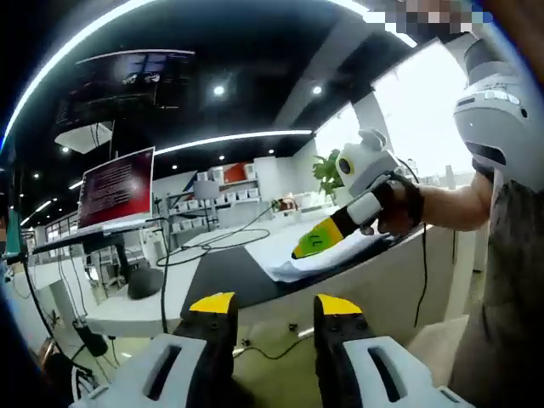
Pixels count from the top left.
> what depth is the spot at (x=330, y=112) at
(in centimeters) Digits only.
344
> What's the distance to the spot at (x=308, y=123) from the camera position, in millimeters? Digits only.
3963
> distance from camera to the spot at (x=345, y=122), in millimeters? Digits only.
3211
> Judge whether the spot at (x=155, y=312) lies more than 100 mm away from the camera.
Yes.
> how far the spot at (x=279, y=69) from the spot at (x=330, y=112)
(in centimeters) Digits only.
181
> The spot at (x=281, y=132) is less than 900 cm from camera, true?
Yes.
